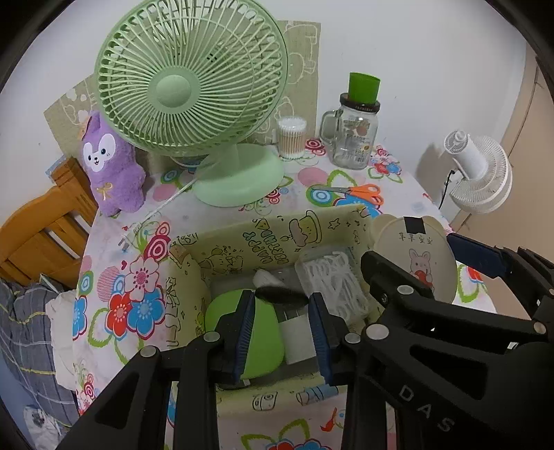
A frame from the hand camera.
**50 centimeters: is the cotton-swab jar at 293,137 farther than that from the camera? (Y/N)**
N

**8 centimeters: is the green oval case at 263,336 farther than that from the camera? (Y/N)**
Y

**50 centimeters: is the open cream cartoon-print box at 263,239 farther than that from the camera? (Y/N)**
N

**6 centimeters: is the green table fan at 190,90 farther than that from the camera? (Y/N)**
Y

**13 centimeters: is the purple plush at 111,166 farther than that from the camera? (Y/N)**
Y

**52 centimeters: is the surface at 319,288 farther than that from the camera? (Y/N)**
N

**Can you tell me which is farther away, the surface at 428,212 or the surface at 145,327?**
the surface at 428,212

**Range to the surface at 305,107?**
approximately 39.9 centimeters

